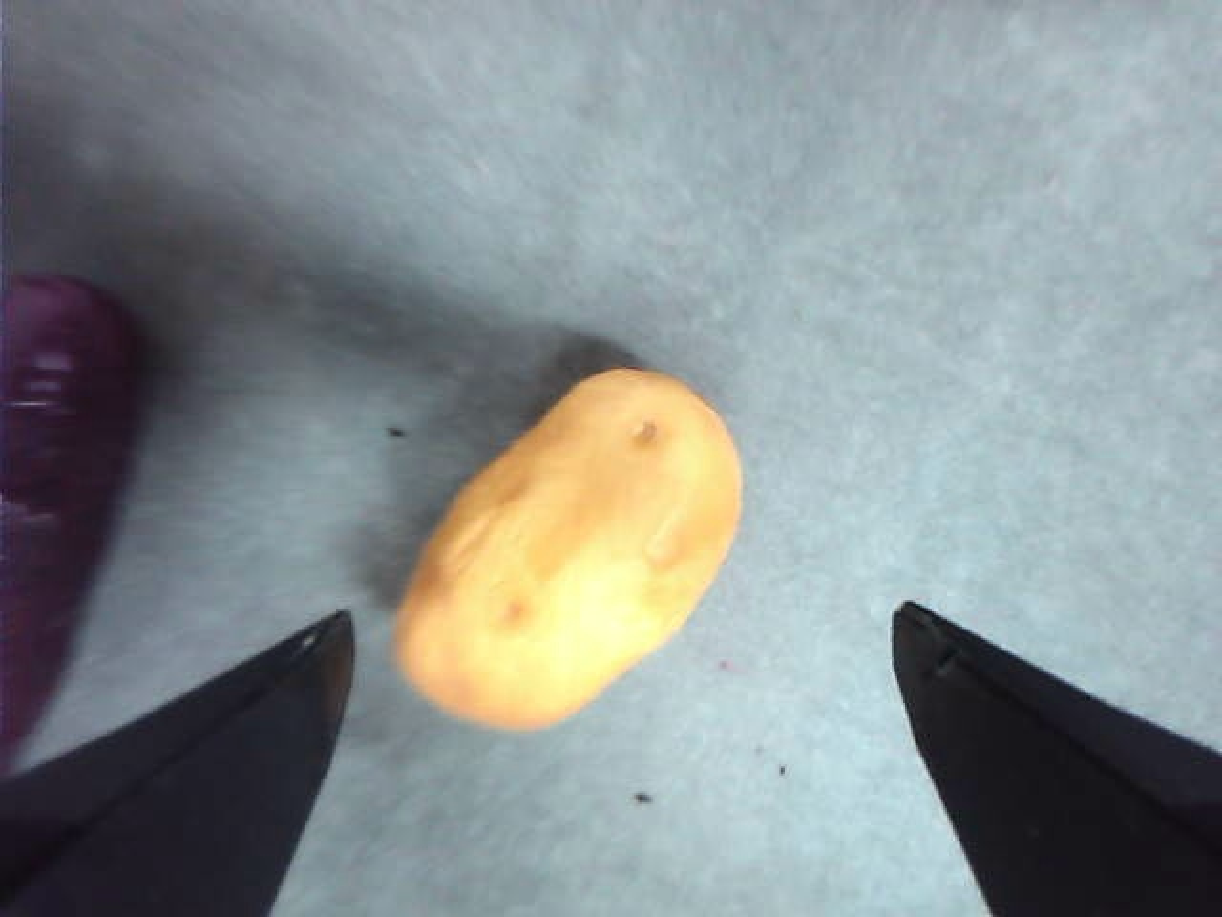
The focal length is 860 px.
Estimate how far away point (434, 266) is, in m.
0.24
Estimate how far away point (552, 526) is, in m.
0.19
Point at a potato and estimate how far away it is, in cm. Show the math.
Location: (573, 543)
Edges: (423, 694), (721, 420)
Size in the image = √((721 - 423)² + (694 - 420)²) = 405 px
Actual size ≈ 9.5 cm
Distance from the camera = focal length × actual size / size in the image = 860 × 9.5 / 405 = 20.2 cm
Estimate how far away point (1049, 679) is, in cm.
10.5
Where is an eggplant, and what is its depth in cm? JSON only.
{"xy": [48, 459], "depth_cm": 20.5}
